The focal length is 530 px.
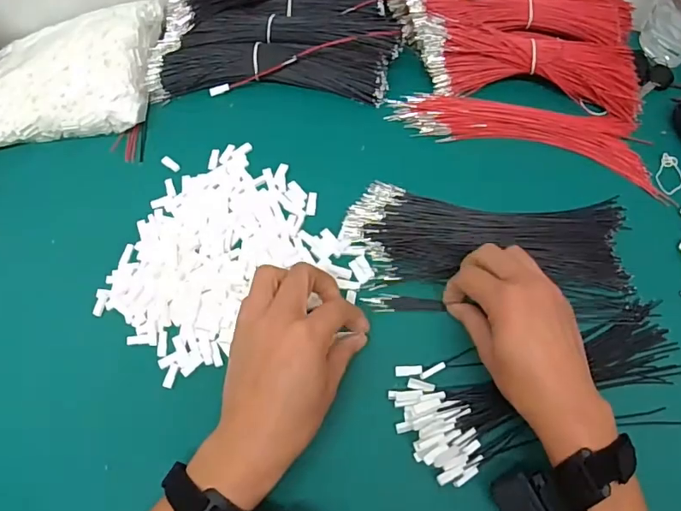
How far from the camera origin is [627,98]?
0.471 m

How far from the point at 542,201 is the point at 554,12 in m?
0.208

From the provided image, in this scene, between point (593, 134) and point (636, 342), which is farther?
point (593, 134)

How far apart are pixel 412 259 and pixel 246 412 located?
178 mm

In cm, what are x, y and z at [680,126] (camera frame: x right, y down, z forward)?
(36.1, -15.2, 46.5)

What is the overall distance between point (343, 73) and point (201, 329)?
10.44 inches

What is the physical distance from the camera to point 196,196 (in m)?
0.435

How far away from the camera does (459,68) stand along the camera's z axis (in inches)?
18.52

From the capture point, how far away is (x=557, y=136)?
458 mm

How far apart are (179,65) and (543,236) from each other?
14.29 inches

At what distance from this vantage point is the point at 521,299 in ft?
1.022

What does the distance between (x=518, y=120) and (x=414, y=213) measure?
150 millimetres

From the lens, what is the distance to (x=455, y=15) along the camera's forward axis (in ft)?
1.521

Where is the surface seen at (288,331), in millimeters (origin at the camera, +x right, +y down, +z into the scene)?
(-31, 45, 311)

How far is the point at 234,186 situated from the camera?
438 mm

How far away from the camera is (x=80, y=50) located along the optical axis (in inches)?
18.16

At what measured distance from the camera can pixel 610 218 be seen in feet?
1.379

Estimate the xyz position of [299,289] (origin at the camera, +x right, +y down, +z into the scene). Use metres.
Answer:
(-0.026, 0.022, 0.339)

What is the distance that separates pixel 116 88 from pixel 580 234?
16.97 inches
